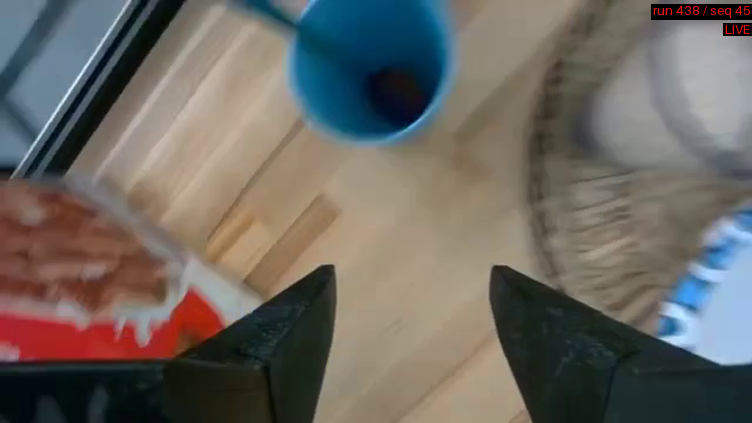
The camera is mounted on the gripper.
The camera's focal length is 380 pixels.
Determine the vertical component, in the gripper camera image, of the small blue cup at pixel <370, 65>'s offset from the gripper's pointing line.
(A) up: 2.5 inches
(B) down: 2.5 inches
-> (A) up: 2.5 inches
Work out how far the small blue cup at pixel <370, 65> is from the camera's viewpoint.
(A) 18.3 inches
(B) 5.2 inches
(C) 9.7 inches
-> (C) 9.7 inches
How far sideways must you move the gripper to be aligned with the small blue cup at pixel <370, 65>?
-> left: 0.6 inches
